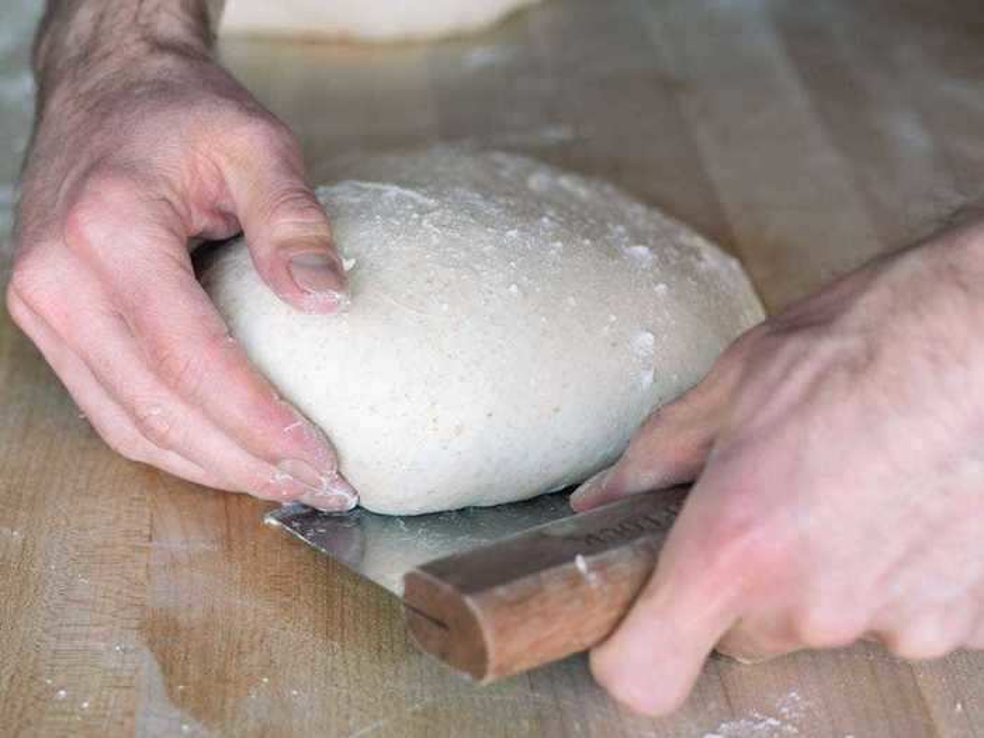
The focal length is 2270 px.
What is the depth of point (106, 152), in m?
0.822
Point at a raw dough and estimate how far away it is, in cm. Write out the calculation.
Position in the image: (487, 325)
Endpoints: (246, 350), (756, 300)
Size in pixels = √((756 − 246)² + (350 − 300)²) = 512 px
Actual size ≈ 18.5 cm
Depth = focal length × actual size / size in pixels = 2270 × 18.5 / 512 = 82.0 cm
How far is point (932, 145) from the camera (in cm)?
108.7
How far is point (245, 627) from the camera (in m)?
0.768
